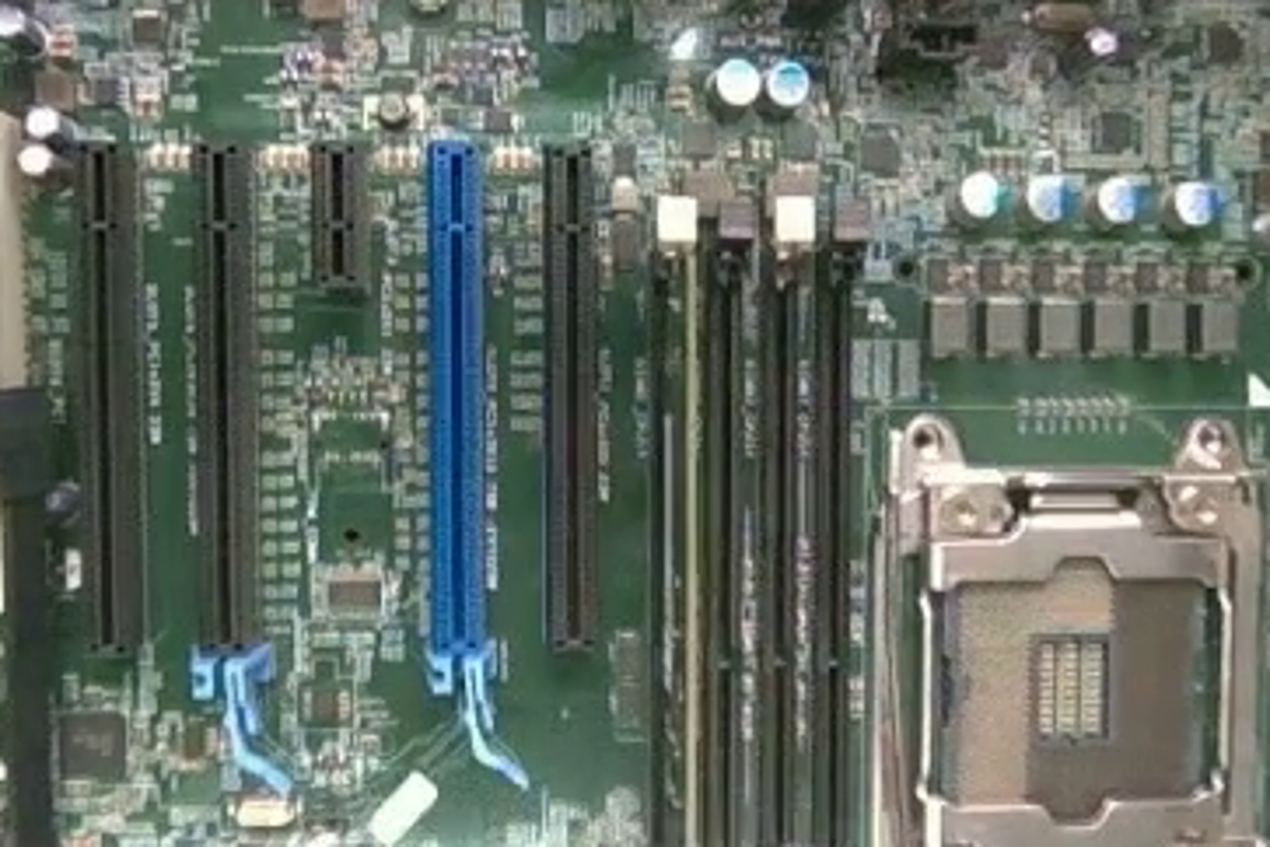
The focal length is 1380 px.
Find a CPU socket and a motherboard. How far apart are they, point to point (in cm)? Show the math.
CPU socket: at (1061, 614), depth ≈ 26.1 cm
Motherboard: at (666, 383), depth ≈ 25.4 cm
Offset across the image ≈ 8.7 cm
Depth offset = 26.1 − 25.4 = 0.7 cm
Distance = √(offset across the image² + depth offset²) = √(8.7² + 0.7²) = 8.7 cm
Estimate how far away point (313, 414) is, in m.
0.250
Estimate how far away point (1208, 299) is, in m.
0.263
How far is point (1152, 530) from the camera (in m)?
0.262
